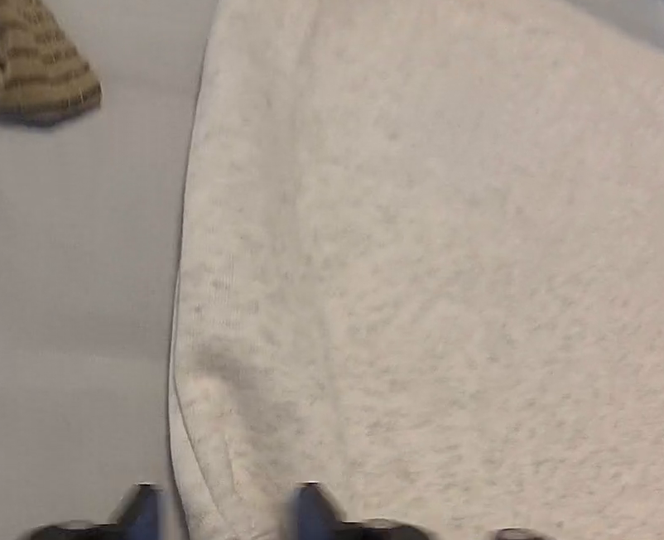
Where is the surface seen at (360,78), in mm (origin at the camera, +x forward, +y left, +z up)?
(265, -14, 85)

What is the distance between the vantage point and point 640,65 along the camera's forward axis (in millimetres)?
398

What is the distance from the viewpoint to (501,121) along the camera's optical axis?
0.949 ft

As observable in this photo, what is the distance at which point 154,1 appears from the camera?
274mm

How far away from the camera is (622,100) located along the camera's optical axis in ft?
1.157

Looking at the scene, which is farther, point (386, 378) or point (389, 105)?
point (389, 105)

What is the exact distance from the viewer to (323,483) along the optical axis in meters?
0.169

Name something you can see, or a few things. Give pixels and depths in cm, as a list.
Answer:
- cream sweater (520, 263): 24.9 cm

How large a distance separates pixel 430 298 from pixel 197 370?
92 millimetres

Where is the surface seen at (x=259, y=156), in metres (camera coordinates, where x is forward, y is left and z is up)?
(0.212, 0.024, 0.039)

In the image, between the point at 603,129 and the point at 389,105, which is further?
the point at 603,129

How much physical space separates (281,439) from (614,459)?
0.471ft

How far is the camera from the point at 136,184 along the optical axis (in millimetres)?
219

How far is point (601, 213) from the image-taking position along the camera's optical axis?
288mm

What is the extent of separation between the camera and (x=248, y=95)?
0.220 metres

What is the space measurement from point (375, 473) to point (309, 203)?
0.328 feet

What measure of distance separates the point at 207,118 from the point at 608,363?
188mm

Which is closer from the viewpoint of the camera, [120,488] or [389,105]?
[120,488]
